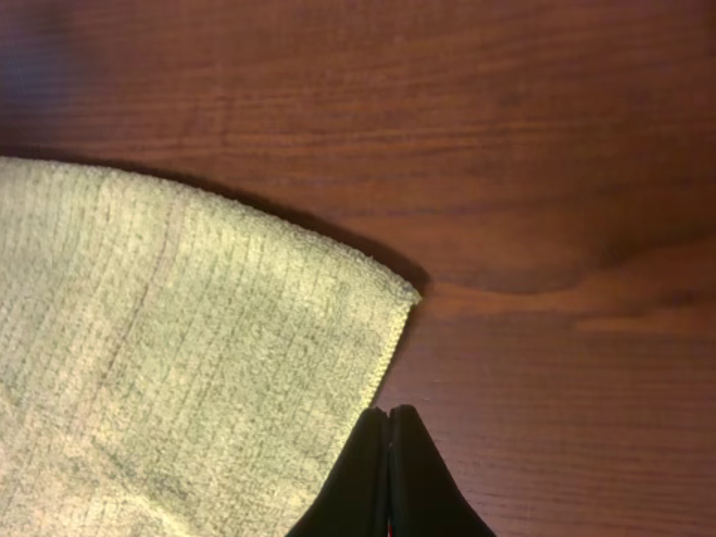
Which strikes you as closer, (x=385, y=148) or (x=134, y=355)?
(x=385, y=148)

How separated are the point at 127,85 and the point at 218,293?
0.13 meters

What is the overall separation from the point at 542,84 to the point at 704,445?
6.22 inches

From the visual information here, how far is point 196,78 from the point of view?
0.843 feet

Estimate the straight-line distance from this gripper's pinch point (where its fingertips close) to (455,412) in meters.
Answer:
0.11

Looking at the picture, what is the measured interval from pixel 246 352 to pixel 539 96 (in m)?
0.17

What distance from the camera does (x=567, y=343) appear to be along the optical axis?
0.627ft

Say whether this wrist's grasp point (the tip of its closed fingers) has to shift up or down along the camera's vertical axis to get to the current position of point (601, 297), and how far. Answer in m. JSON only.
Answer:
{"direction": "up", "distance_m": 0.023}

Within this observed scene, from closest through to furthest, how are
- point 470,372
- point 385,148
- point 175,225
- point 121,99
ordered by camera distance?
point 470,372, point 385,148, point 175,225, point 121,99

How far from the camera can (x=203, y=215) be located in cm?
23.9

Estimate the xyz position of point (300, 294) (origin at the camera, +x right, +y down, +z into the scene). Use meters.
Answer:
(-0.026, 0.012, 0.225)

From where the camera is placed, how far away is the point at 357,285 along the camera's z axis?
218 millimetres

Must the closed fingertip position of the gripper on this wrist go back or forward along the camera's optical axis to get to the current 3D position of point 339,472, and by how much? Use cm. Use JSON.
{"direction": "back", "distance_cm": 2.7}

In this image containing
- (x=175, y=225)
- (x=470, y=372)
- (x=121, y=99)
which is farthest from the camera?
(x=121, y=99)

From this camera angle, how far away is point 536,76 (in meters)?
0.21

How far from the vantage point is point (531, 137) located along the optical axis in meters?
0.20

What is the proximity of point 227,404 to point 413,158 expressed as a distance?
5.62 inches

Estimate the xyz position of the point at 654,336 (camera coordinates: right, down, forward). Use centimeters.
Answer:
(11.6, 2.6, 18.2)

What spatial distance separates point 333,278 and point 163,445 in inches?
4.57

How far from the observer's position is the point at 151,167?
258mm

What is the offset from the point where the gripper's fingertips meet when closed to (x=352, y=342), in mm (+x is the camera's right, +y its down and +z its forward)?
(-7, -2, 121)

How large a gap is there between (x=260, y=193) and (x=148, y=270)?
7.1 cm

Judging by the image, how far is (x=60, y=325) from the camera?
0.26 meters

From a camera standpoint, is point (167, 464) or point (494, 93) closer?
point (494, 93)

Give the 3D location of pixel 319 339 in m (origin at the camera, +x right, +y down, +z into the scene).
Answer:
(-0.017, 0.032, 0.221)

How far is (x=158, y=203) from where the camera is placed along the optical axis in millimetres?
248

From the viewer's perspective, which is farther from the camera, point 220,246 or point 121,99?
point 121,99
